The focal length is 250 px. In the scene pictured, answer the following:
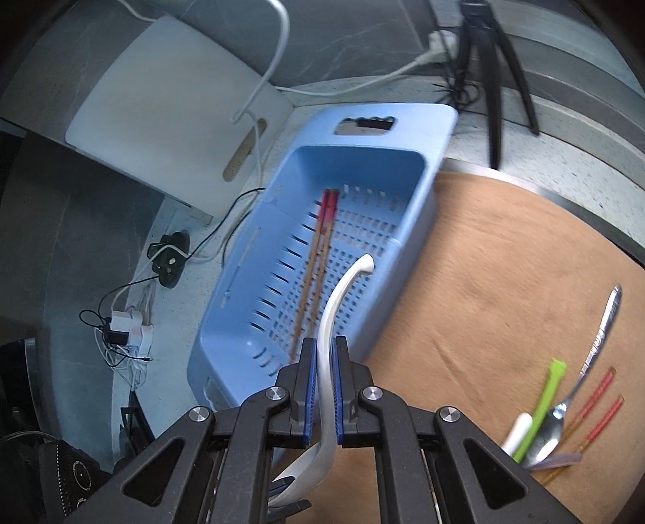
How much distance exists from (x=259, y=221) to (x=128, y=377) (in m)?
0.685

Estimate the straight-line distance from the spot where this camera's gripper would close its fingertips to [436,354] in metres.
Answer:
0.096

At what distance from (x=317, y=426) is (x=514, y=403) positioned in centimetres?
14.6

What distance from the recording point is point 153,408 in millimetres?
457

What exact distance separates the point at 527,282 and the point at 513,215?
0.056m

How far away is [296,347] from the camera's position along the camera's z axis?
27.2 cm

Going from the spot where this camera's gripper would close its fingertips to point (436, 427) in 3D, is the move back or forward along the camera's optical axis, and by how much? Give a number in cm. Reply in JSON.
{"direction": "back", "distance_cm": 6.6}

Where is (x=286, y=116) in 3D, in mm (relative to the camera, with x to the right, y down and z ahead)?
(-75, -326, 413)

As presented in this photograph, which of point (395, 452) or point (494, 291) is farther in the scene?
point (494, 291)

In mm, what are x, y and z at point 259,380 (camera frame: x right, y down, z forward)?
(-71, 109, 253)

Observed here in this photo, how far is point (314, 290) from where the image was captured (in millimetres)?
278

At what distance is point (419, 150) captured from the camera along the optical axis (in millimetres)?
162

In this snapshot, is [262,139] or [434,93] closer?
[434,93]

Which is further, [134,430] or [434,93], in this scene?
[134,430]

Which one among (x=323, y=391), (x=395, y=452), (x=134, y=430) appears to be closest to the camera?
(x=395, y=452)

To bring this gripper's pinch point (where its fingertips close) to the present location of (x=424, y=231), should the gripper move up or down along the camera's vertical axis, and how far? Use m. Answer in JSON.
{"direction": "up", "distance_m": 0.078}

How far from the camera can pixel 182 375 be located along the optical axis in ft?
1.320

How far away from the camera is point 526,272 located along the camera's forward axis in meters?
0.145

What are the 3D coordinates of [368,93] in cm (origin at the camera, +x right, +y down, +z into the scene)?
(6.7, -28.5, 29.7)

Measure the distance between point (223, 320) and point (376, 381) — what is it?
0.192m

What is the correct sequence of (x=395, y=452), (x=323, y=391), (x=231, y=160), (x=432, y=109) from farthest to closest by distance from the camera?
(x=231, y=160)
(x=432, y=109)
(x=323, y=391)
(x=395, y=452)

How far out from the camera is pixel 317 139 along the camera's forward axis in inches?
9.36

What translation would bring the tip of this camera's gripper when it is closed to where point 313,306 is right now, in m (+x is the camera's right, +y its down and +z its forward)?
(-0.012, -0.008, 0.144)

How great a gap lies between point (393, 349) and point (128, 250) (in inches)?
27.24

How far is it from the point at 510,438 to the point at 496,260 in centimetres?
13.8

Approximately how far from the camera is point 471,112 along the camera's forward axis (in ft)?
0.762

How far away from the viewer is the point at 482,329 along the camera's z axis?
157 millimetres
